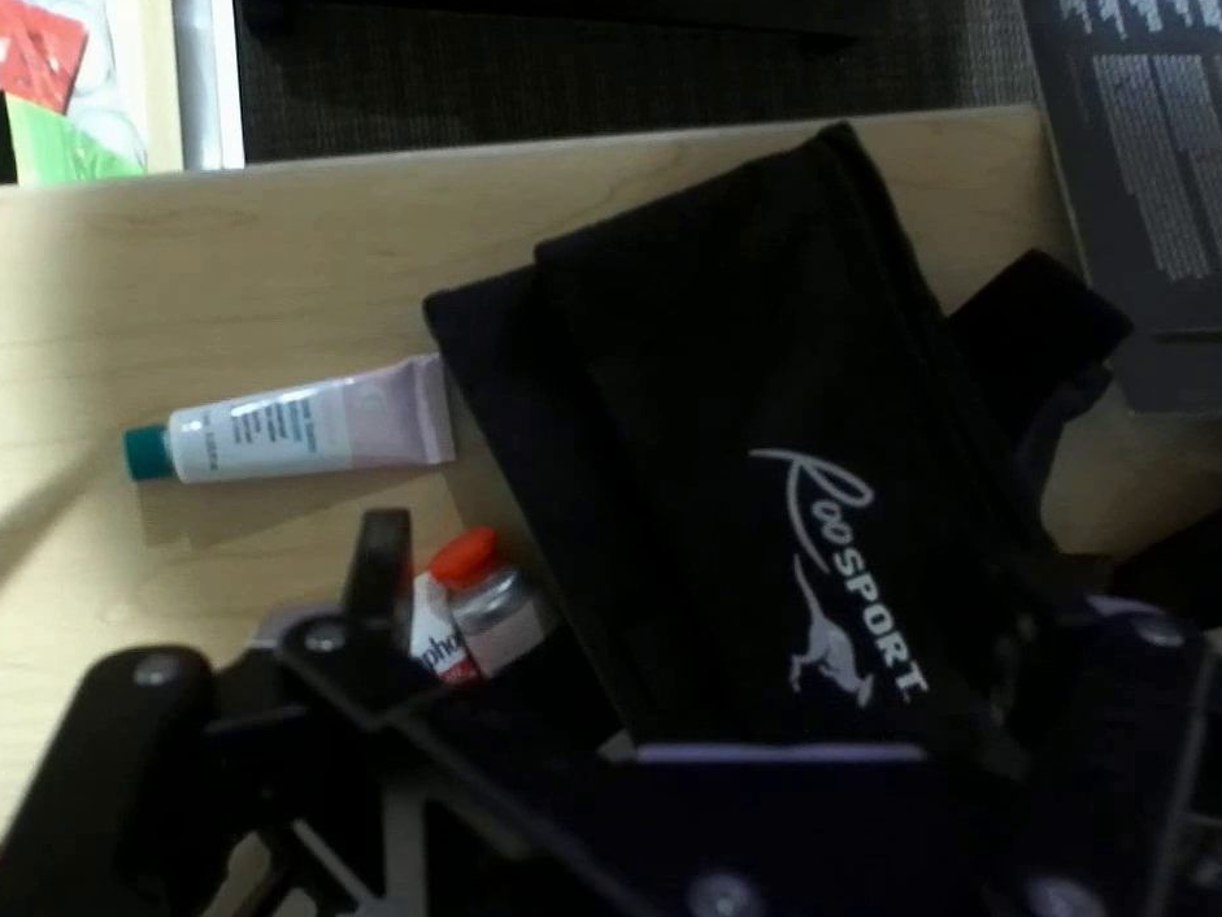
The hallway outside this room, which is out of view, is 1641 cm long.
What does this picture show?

A dark gripper reaches over a pale wooden surface that holds a black RooSport pouch, a small white and pinkish tube with a green cap, and a little vial with an orange-red cap.

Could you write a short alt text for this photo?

A robot gripper above a wooden surface with a black pouch and a few small items.

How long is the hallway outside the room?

The hallway is 1641 cm long.

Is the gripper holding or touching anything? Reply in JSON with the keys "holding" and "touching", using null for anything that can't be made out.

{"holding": null, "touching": null}

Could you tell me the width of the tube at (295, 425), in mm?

19

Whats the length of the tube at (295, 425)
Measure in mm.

61

